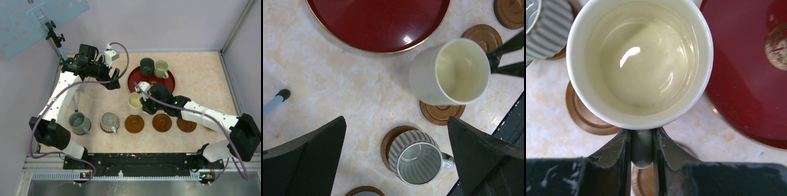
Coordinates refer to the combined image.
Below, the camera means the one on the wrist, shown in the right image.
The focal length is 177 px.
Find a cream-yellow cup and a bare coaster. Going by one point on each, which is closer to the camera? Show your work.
Cream-yellow cup: at (639, 61), depth: about 13.3 cm
Bare coaster: at (583, 116), depth: about 26.3 cm
Comparison: 13.3 < 26.3
Closer: cream-yellow cup
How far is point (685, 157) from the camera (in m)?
0.07
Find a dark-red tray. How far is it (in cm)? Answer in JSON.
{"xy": [769, 102], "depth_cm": 26.3}
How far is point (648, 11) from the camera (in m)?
0.12
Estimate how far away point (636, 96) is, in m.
0.14
